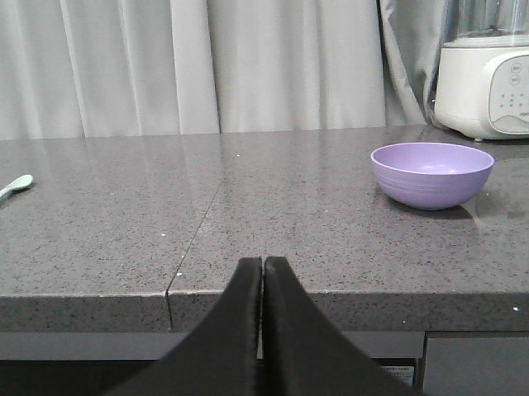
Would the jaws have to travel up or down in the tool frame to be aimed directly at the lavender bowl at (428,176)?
down
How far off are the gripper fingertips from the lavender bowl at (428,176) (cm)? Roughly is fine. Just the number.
36
